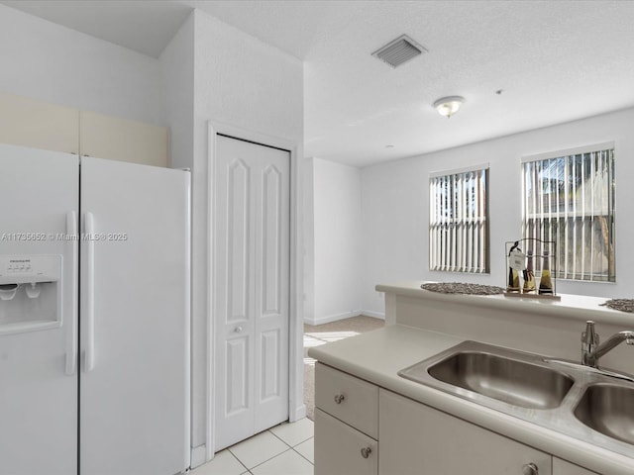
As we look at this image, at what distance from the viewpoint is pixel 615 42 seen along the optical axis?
7.78 feet

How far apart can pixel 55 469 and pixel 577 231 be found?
4897mm

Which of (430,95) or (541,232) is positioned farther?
(541,232)

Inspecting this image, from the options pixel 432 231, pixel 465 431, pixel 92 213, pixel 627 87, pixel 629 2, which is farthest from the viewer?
pixel 432 231

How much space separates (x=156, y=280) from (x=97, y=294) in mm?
258

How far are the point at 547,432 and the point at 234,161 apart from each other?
2036 mm

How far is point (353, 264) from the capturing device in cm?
619

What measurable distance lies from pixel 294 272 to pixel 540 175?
351 cm

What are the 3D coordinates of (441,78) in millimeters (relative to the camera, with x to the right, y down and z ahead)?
(1068, -1366, 2910)

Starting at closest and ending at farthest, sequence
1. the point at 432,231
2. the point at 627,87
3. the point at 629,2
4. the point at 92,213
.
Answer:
the point at 92,213 → the point at 629,2 → the point at 627,87 → the point at 432,231

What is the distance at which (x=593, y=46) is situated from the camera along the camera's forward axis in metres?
2.42

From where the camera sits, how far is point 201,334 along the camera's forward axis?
2049mm

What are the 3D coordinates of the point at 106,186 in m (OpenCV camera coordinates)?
(-0.98, -0.24, 1.58)

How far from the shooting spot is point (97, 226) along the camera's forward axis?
156 centimetres

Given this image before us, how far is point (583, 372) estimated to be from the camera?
1.13 metres

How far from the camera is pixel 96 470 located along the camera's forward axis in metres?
1.54

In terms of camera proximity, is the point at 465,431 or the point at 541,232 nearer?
the point at 465,431

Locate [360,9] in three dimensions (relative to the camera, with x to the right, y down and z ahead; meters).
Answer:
(0.26, -1.39, 2.07)

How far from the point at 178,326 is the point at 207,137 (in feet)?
3.68

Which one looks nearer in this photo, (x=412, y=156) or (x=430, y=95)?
(x=430, y=95)

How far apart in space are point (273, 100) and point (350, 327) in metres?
3.84

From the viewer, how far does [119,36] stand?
226 cm

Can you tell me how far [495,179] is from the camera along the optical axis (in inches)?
178
